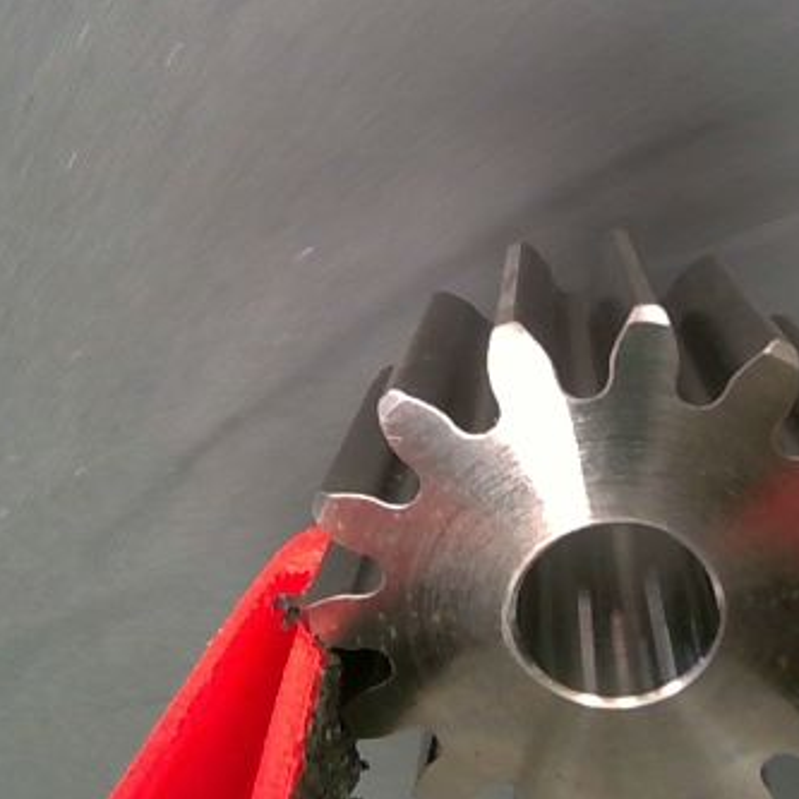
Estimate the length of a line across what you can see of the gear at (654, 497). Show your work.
Real size ≈ 4.3 cm
Edge pixels: (509, 780), (751, 309)
Apparent size = √((751 - 509)² + (780 - 309)²) = 530 px
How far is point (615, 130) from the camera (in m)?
0.13
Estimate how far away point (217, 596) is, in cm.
15.3
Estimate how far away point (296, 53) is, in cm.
12.2
